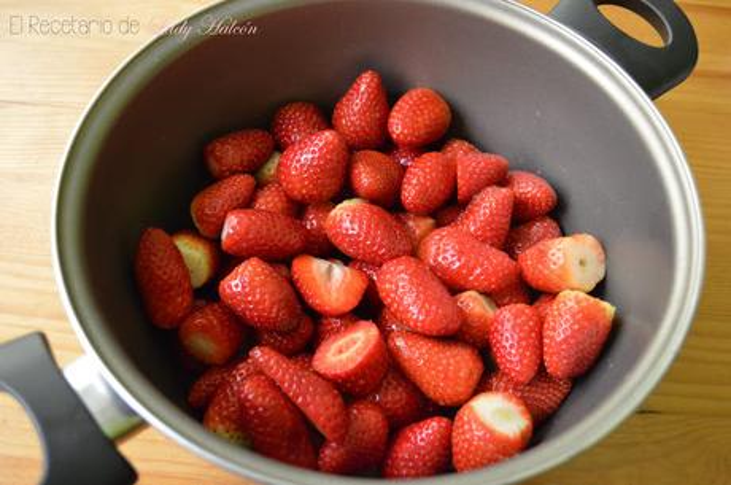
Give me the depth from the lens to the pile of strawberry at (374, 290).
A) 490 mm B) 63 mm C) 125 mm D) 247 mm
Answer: A)
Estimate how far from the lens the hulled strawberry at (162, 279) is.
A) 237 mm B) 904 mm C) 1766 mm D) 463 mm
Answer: D)
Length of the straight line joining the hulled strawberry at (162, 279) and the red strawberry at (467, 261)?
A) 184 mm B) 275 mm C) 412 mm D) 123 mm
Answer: D)
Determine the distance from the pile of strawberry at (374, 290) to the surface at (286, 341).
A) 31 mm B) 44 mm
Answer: B)
